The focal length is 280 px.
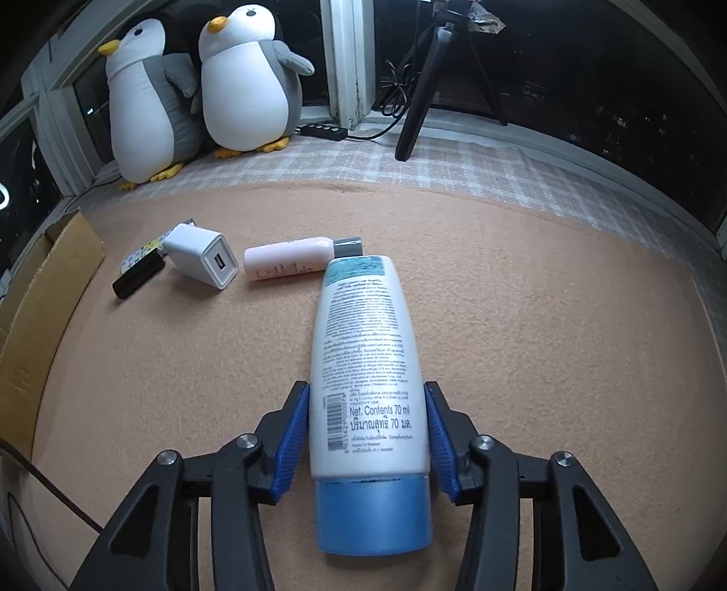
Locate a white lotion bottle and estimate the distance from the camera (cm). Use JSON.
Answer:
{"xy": [365, 345], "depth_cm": 10.9}

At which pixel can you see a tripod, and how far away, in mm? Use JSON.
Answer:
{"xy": [422, 86], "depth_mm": 201}

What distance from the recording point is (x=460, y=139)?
0.295 m

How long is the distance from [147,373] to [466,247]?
22.7cm

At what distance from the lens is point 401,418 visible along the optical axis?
9.3 centimetres

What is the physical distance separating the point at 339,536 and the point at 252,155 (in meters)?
0.373

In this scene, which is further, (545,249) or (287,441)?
(545,249)

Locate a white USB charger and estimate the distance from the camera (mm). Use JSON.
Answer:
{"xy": [202, 261], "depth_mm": 144}

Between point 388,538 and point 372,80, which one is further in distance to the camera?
point 372,80

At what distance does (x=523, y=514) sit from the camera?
9.2 cm

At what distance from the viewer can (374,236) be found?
188 millimetres

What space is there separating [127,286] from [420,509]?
0.800ft

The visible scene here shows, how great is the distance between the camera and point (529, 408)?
12.0 centimetres

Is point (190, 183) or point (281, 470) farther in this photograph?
point (190, 183)

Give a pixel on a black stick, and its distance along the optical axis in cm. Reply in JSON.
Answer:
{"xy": [136, 277], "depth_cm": 16.7}

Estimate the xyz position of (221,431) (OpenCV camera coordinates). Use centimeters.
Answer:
(-7.2, 5.8, 11.9)

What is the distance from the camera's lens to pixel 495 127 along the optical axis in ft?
0.958

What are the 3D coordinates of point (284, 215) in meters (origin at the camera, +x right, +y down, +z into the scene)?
(-0.064, -0.080, 0.206)

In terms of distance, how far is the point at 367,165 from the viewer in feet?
0.818

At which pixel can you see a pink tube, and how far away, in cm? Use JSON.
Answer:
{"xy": [291, 261], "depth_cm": 15.6}

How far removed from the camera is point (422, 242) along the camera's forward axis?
183 millimetres
